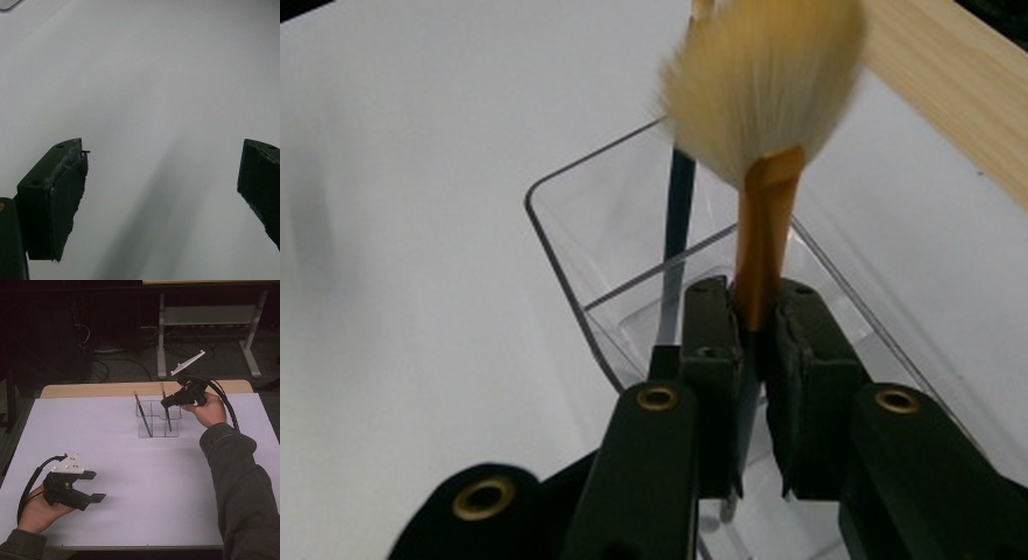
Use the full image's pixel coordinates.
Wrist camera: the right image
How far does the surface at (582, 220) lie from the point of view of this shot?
Close to 16.9 centimeters.
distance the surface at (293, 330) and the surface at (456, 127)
15.1 centimeters or so.
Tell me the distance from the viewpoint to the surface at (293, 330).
I'd say 28.9 centimeters.
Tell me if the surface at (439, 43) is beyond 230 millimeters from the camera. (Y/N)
Y
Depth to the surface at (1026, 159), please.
Close to 26.5 centimeters.
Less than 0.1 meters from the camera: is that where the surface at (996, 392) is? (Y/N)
N
